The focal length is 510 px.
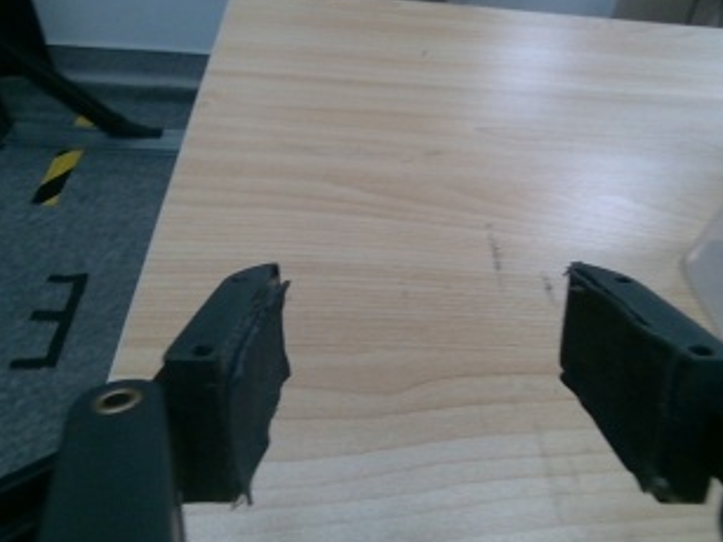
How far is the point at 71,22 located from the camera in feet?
4.219

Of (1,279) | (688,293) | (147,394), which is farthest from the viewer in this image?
(1,279)

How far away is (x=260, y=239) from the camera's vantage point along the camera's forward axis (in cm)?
22.6

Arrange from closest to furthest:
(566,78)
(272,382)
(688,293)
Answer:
(272,382) → (688,293) → (566,78)

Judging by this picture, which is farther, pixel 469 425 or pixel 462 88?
pixel 462 88

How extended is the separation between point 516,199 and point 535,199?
1.0 cm

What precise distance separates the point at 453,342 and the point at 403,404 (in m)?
0.034

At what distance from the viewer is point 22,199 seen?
104.9 centimetres

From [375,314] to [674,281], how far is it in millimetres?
140

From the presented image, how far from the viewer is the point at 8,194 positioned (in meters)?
1.056

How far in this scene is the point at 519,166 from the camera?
27.7 centimetres

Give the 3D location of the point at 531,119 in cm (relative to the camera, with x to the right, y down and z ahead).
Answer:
(10.4, -9.3, 31.0)

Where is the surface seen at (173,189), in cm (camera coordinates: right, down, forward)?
(-8.8, -3.8, 24.2)

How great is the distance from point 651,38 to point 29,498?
494 mm

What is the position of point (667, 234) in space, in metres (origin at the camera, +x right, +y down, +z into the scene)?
(0.153, -0.018, 0.251)

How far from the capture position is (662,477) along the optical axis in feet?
0.242

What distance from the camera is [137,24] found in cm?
130.0

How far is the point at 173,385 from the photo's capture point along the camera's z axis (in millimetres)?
70

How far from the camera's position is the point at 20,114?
1.226 metres

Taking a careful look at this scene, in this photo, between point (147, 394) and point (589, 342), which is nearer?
point (147, 394)

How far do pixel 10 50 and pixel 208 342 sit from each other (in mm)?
1254

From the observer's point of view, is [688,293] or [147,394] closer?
[147,394]
